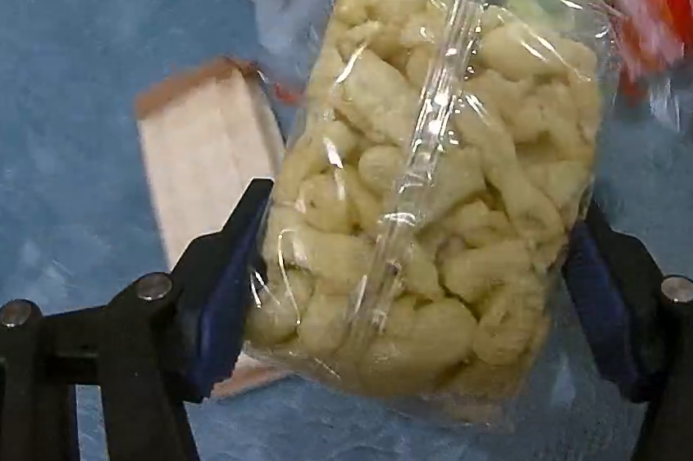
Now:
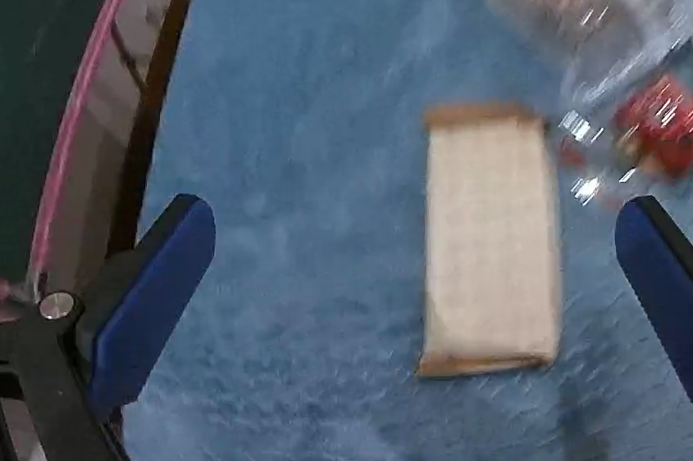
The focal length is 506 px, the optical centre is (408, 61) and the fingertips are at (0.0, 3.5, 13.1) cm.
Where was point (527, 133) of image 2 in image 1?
[232, 89]
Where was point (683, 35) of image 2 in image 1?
out of view
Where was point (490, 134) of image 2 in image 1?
[193, 104]
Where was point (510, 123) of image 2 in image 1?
[209, 85]
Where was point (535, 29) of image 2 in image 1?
out of view
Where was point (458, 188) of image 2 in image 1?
[175, 175]
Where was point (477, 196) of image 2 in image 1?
[195, 178]
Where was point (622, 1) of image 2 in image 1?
out of view
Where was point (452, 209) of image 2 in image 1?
[174, 200]
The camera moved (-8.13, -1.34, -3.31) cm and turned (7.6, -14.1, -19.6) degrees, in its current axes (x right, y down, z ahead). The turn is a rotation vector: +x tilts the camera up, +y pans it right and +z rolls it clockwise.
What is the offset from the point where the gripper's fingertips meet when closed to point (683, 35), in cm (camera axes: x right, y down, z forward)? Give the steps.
Same point in image 1: out of view, so can't triangulate
Estimated depth: about 23.8 cm
Right of the camera: about 14.5 cm
Down from the camera: about -1.4 cm
Offset = (right, down, depth) - fingertips = (14.5, -1.4, 23.8) - (0.0, 3.5, 13.1) = (14.5, -4.9, 10.7) cm
Between the fingers? no
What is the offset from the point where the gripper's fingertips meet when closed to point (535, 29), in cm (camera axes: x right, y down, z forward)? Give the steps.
Same point in image 1: out of view, so can't triangulate
Estimated depth: about 26.9 cm
Right of the camera: about 6.9 cm
Down from the camera: about -1.8 cm
Offset = (right, down, depth) - fingertips = (6.9, -1.8, 26.9) - (0.0, 3.5, 13.1) = (6.9, -5.3, 13.8) cm
Between the fingers? no
